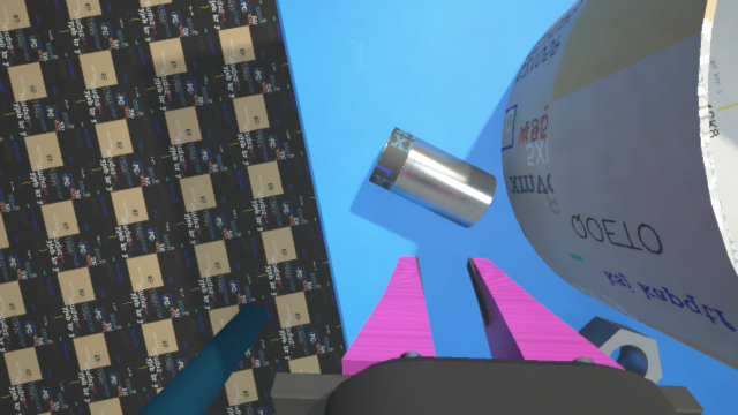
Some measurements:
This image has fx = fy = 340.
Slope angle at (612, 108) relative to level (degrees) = 88
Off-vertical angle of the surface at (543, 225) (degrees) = 2
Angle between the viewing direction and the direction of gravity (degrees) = 3
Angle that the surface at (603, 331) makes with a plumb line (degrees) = 0
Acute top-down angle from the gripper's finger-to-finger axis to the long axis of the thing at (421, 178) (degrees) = 24
